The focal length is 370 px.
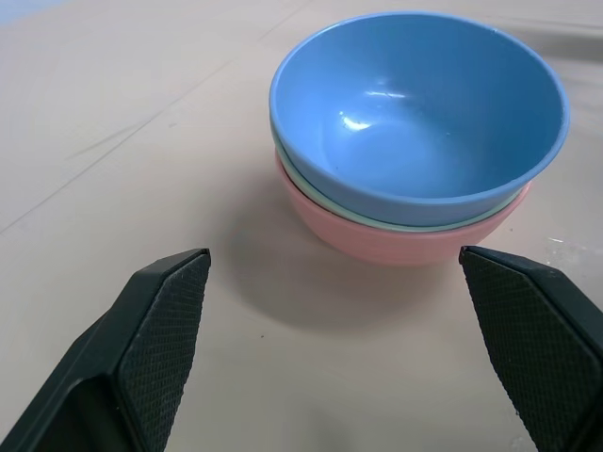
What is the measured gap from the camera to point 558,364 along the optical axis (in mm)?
65

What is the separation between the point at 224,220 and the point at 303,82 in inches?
3.86

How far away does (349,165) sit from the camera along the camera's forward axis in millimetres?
225

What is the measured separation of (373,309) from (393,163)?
8.9 centimetres

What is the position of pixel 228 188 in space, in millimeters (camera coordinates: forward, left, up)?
(260, 51, 27)

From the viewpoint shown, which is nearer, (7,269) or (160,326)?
(160,326)

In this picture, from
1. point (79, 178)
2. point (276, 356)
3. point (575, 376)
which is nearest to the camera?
point (575, 376)

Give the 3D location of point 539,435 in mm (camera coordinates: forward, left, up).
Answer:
(68, -44, -39)

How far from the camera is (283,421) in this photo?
16.3 centimetres

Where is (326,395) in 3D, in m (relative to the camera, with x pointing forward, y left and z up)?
(0.169, -0.011, -0.077)

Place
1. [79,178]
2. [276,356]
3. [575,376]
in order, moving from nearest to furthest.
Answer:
[575,376] < [276,356] < [79,178]

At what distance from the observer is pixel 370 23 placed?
214mm

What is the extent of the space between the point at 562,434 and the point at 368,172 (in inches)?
6.79

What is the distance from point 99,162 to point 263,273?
0.183 meters

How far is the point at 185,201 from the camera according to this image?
25.7cm

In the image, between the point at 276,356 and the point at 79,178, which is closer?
the point at 276,356

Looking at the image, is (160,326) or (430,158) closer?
(160,326)

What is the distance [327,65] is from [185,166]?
0.131 meters

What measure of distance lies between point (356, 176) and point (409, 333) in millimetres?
93

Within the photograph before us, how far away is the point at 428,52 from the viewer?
0.722 ft

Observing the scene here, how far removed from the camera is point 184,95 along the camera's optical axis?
0.347 metres

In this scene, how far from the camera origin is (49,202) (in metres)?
0.273

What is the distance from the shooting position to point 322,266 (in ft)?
0.697
